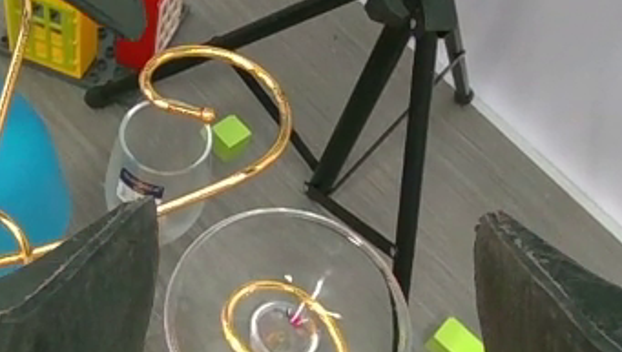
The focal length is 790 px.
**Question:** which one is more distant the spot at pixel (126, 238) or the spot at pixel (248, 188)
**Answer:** The spot at pixel (248, 188)

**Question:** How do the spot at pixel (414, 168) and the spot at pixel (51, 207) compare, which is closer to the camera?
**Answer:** The spot at pixel (51, 207)

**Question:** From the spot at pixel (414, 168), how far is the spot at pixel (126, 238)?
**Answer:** 36.7 cm

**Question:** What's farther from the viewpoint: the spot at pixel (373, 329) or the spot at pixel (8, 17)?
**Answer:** The spot at pixel (8, 17)

